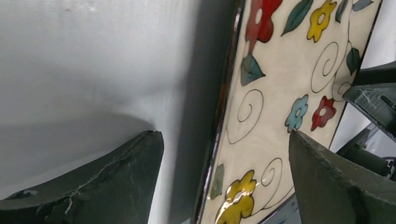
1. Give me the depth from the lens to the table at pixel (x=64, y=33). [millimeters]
The table at pixel (x=64, y=33) sits 110 mm from the camera.
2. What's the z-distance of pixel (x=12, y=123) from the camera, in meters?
From the lens, pixel (x=12, y=123) is about 0.112 m away.
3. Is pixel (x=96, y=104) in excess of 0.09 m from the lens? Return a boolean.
True
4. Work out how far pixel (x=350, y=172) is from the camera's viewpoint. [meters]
The distance from the camera to pixel (x=350, y=172) is 0.089 m.
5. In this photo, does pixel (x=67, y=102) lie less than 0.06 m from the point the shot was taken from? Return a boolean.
False
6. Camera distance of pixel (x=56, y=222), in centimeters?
The camera sees pixel (x=56, y=222) at a depth of 6.4 cm.
